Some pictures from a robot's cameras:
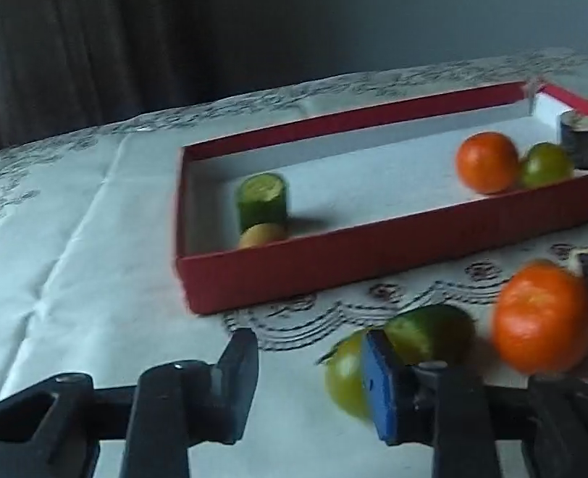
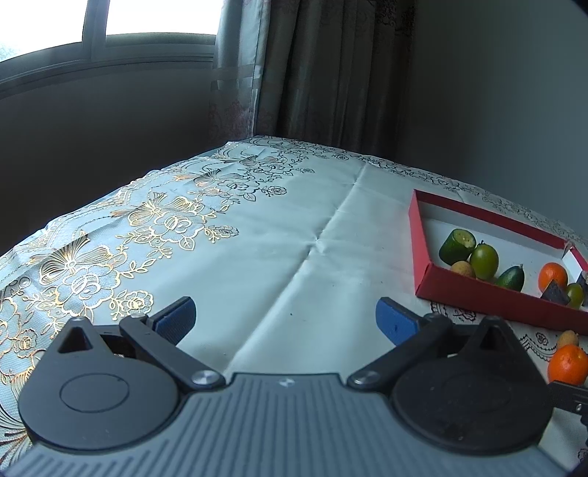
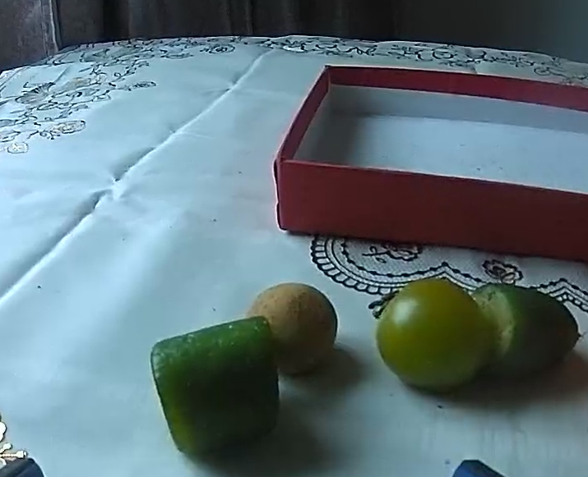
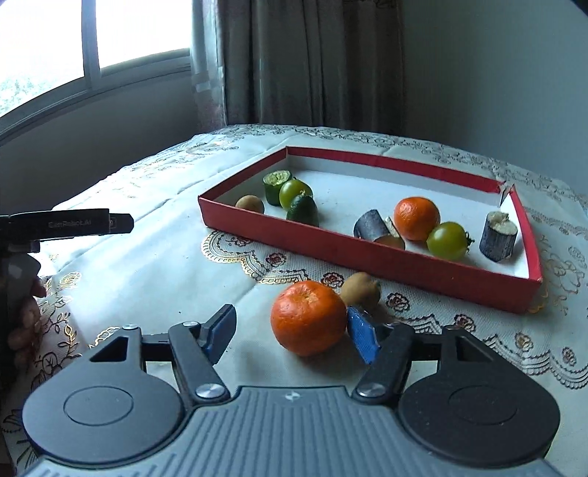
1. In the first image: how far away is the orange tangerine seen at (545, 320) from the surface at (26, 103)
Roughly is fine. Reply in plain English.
82 centimeters or so.
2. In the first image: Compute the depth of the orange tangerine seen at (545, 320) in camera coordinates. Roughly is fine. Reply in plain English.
Close to 18 centimeters.
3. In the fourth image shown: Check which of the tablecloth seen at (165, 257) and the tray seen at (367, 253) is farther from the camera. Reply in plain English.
The tablecloth is deeper.
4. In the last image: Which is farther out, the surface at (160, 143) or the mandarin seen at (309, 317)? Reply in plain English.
The more distant is the surface at (160, 143).
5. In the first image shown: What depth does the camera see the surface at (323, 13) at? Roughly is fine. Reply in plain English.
Looks like 123 centimeters.
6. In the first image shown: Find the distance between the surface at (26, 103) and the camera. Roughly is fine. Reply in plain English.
The camera is 77 centimeters from the surface at (26, 103).
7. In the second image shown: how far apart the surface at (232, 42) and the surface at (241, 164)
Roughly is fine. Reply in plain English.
~45 centimeters
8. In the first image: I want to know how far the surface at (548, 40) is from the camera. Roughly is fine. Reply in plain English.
I'd say 108 centimeters.
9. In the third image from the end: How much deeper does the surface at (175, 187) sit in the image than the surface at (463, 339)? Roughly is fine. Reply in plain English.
Roughly 27 centimeters farther from the camera.
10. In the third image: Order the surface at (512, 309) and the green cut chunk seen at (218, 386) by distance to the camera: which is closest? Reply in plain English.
Pretty sure it's the green cut chunk seen at (218, 386).
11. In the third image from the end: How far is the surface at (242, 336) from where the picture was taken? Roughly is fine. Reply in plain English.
It's 16 centimeters away.
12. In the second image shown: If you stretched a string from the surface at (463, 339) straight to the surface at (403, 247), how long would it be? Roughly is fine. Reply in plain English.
Close to 20 centimeters.
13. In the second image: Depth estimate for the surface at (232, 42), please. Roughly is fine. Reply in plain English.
61 centimeters from the camera.
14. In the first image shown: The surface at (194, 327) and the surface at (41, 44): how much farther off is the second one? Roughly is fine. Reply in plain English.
Around 53 centimeters deeper.
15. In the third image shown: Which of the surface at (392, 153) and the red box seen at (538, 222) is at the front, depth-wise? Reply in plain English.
the red box seen at (538, 222)
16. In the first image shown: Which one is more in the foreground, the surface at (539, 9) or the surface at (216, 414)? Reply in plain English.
The surface at (216, 414) is closer.
